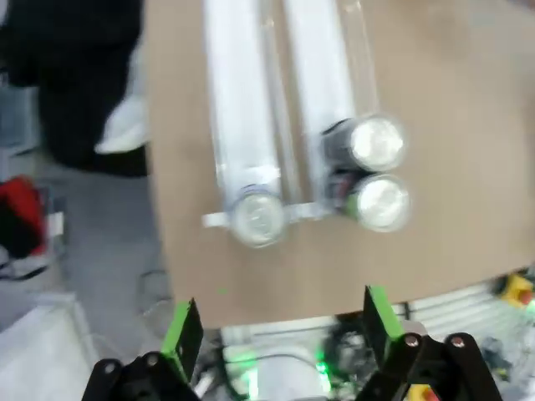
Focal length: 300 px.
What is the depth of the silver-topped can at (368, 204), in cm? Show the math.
Actual size: about 4.9 cm
Edge pixels: (366, 227), (371, 174)
Size in pixels = sqrt((371 - 366)^2 + (227 - 174)^2) = 53 px
Depth = focal length * actual size / size in pixels = 300 * 4.9 / 53 = 27.7 cm
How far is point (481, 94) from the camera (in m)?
0.414
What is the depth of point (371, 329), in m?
0.122
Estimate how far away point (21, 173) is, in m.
1.158
